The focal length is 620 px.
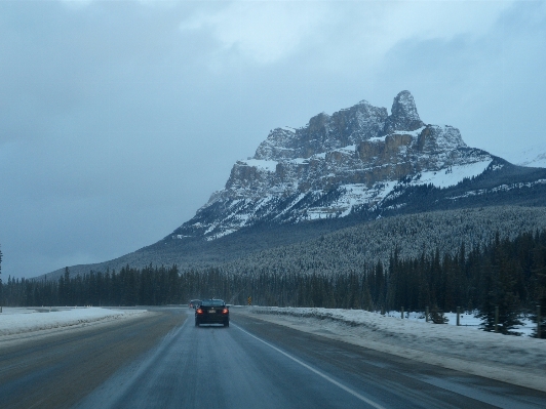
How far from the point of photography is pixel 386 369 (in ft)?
49.2

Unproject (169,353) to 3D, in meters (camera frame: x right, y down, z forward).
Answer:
(-3.15, 4.55, 19.05)

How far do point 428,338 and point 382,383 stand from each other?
31.1 feet

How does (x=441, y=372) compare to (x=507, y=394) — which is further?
(x=441, y=372)

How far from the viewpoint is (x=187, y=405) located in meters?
10.0

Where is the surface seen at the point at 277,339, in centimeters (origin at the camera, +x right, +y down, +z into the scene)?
(19, 561, 2575)

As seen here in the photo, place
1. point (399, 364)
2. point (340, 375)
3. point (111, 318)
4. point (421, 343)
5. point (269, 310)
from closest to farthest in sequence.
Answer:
1. point (340, 375)
2. point (399, 364)
3. point (421, 343)
4. point (111, 318)
5. point (269, 310)

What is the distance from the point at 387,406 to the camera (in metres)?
9.88

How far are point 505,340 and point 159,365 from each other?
366 inches

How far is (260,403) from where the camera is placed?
10202 mm

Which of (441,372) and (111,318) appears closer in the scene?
(441,372)

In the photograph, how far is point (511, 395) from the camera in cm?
1119

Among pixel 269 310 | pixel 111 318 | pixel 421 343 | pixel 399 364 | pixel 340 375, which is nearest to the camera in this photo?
pixel 340 375

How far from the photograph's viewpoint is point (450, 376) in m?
13.8

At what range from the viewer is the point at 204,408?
32.1 feet

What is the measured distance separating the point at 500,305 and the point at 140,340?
26483 mm

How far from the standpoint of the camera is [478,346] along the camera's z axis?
17.6 metres

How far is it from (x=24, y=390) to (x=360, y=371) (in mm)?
7282

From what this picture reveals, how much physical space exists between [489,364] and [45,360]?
38.5 feet

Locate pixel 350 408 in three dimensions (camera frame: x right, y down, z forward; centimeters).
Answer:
(122, 322, 977)

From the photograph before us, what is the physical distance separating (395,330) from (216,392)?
15476 mm

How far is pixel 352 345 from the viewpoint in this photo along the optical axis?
75.9ft

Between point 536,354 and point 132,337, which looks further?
point 132,337
